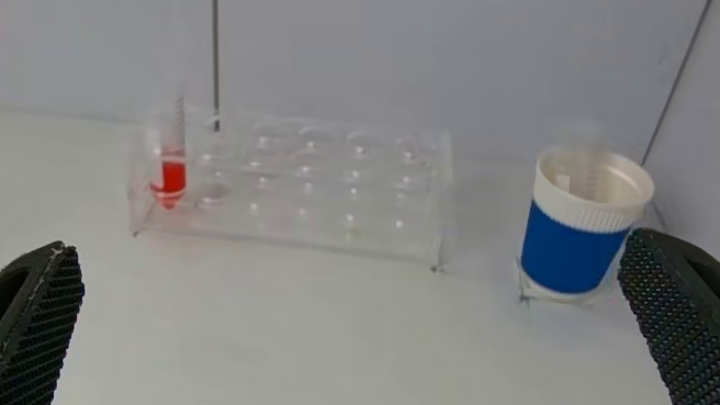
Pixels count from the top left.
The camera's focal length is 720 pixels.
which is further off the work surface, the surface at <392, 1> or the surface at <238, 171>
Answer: the surface at <392, 1>
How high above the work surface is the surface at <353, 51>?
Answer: 84 millimetres
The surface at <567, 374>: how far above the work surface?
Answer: 0 millimetres
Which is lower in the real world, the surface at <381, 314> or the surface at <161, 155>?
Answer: the surface at <381, 314>
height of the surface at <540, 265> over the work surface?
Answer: 22 millimetres
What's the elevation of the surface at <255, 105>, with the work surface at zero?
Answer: 21 millimetres
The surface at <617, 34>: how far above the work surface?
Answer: 121 millimetres
